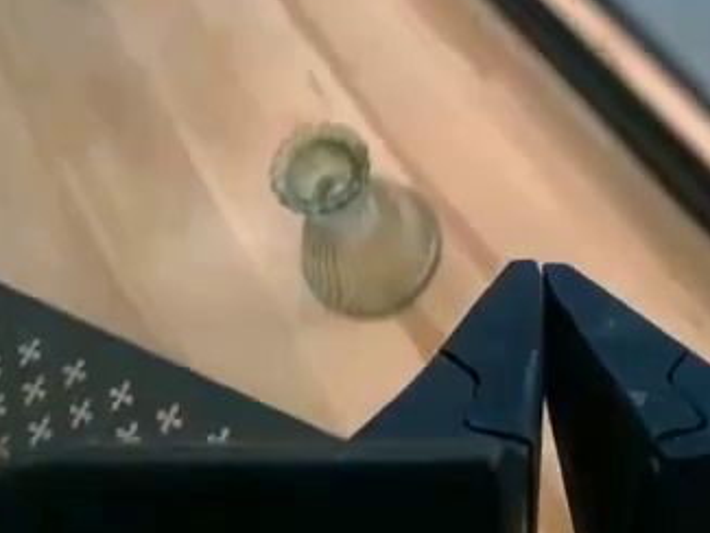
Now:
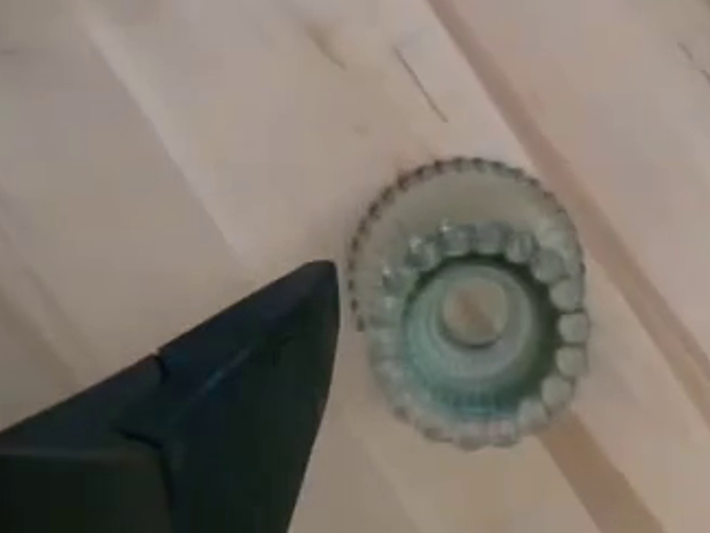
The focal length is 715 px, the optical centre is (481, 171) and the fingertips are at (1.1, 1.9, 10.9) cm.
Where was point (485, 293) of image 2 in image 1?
[331, 163]
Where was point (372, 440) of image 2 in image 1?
[293, 312]
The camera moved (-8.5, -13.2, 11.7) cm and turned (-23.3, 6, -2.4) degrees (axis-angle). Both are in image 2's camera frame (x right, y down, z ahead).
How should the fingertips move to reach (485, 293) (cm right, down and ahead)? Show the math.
Match in image 1: (331, 163)
Lens distortion: small
With the camera's turn undone = (331, 163) rotated by (23.3, -6, 2.4) degrees = (238, -161)
Parallax in y = -161 - 293 = -454 px
Pixels from centre = -161 - 171 = -332 px
Depth = (focal length · move down - pixels from centre · move ahead) / parallax = (715 · (-13.2) - (-332) · 11.7) / (-454) = (-9438 - (-3884.4)) / (-454) = -5553.6 / (-454) = 12.2 cm
Right of the camera = (x - centre x) · depth / focal length = (485 - 481) · 12.2 / 715 = 0.1 cm
Down from the camera = (y - centre y) · depth / focal length = (293 - 171) · 12.2 / 715 = 2.1 cm
Offset = (right, down, depth) - fingertips = (0.1, 2.1, 12.2) - (1.1, 1.9, 10.9) = (-1.0, 0.2, 1.3) cm
Between the fingers? maybe
